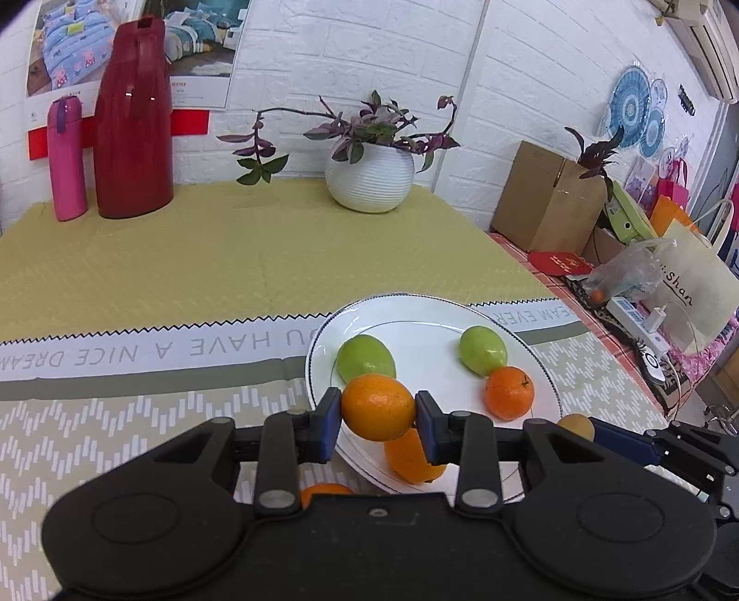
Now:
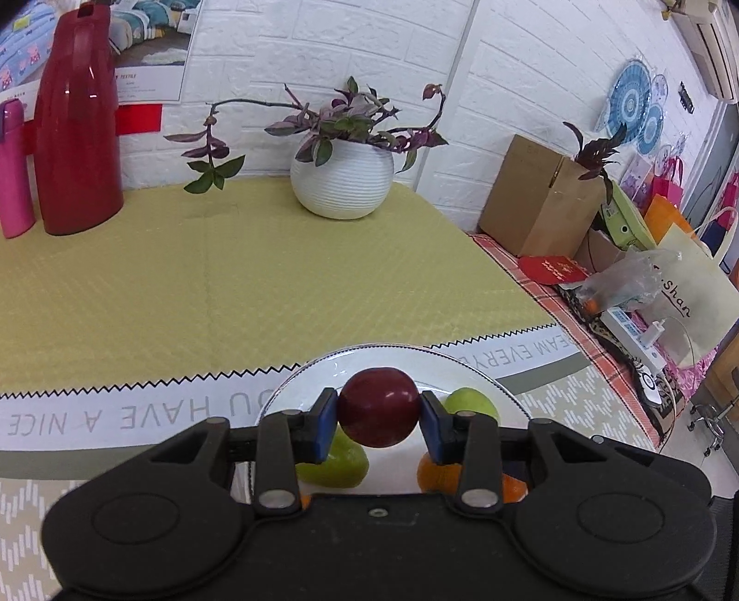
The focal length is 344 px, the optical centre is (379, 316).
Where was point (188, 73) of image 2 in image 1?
[233, 84]
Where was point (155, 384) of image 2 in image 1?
[221, 323]
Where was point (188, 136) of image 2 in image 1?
[238, 137]
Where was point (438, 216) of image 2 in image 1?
[454, 212]
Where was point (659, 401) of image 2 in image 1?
[663, 379]
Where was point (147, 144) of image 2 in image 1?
[195, 145]
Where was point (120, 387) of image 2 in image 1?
[189, 326]
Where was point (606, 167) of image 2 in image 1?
[606, 167]
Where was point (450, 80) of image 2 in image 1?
[461, 92]
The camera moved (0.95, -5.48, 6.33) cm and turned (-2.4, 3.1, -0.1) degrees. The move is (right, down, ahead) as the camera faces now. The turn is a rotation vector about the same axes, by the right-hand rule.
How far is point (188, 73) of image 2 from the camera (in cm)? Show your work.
Same point in image 1: (233, 84)
Lens distortion: too large to triangulate
Depth by eye: about 34.0 cm
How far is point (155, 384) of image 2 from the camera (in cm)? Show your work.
Same point in image 1: (221, 323)
Lens distortion: too large to triangulate
Depth by eye: about 20.7 cm
